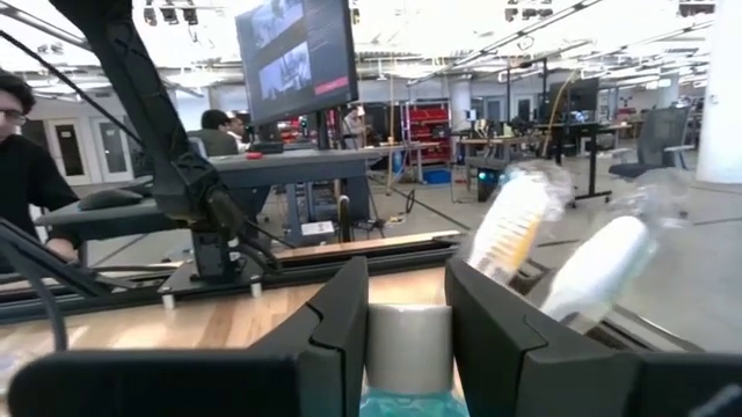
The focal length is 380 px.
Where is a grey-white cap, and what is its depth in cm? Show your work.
Pixel: (408, 339)
Edge pixels: (409, 305), (409, 393)
Size in pixels = 393 − 305 = 88 px
Physical size ≈ 1.9 cm
Depth = focal length × physical size ÷ size in pixels = 380 × 1.9 ÷ 88 = 8.2 cm
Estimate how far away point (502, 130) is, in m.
5.36
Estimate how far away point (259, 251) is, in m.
0.53
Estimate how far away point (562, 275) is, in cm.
11.1
